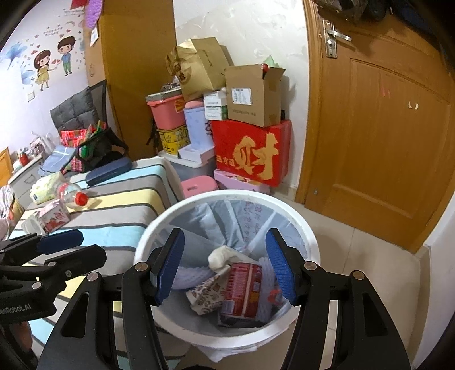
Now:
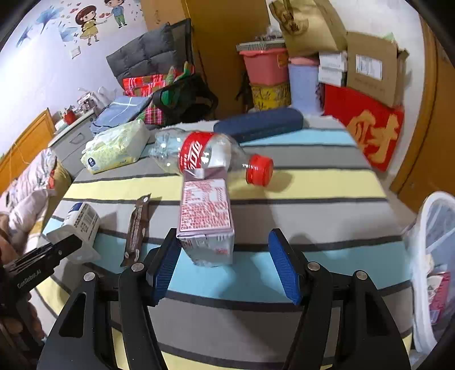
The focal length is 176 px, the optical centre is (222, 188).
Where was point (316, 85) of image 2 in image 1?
[206, 123]
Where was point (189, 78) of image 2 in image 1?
[102, 133]
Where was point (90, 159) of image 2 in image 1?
[34, 195]
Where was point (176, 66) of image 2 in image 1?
[94, 123]
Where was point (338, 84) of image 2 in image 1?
[220, 119]
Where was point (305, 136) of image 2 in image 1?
[128, 174]
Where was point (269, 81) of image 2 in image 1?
[169, 126]
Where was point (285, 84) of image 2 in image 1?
[183, 126]
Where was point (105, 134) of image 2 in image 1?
[41, 180]
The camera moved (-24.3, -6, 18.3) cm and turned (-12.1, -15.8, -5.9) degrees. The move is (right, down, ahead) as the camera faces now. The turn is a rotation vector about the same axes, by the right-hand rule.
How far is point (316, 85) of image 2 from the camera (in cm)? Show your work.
Match in image 1: (206, 123)
Lens distortion: too large to triangulate
Depth by eye ≈ 62.1 cm
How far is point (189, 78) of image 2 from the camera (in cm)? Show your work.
Match in image 1: (102, 133)
Lens distortion: too large to triangulate
Depth by eye ≈ 58.1 cm
